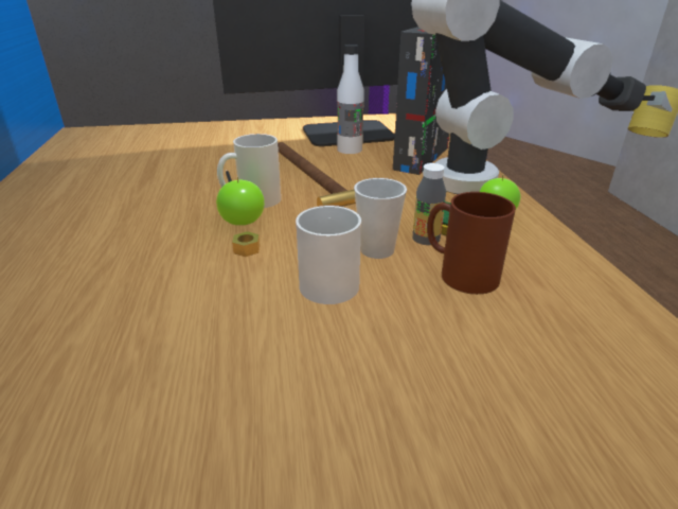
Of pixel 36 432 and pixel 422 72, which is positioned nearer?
pixel 36 432

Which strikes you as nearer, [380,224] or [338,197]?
[380,224]

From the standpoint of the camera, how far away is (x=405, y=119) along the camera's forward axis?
964 millimetres

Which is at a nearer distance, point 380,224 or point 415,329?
point 415,329

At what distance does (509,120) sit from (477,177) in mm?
115

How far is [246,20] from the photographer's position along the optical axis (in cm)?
105.6

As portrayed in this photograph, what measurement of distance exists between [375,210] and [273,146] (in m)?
0.262

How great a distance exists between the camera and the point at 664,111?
1030mm

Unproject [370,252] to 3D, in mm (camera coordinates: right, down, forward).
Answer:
(47, -2, 718)

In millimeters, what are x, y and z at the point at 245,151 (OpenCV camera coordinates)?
(-160, -176, 815)

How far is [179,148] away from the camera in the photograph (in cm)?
114.8

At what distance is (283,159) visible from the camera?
3.565 feet

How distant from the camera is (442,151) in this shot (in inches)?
43.84

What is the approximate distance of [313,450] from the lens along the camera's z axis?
1.433ft

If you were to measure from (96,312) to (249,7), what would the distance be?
760 millimetres

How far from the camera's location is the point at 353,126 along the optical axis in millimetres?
1087

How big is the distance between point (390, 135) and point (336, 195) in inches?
16.80

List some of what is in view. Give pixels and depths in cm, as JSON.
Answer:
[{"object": "mug", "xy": [328, 253], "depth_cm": 58.4}, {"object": "hammer", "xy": [320, 179], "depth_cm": 93.5}]
